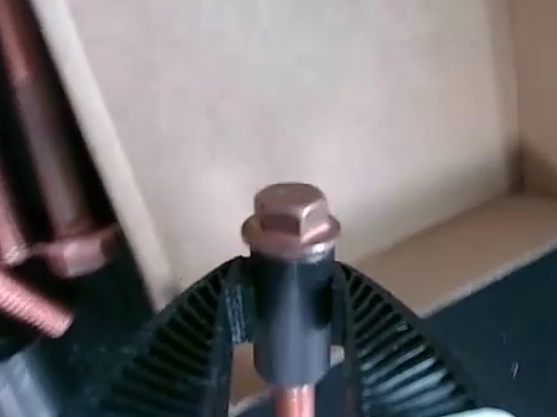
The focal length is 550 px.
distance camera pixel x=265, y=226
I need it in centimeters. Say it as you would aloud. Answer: twelve centimetres
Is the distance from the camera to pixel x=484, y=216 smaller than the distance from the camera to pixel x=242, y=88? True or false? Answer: false
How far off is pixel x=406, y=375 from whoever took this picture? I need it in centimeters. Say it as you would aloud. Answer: nine centimetres
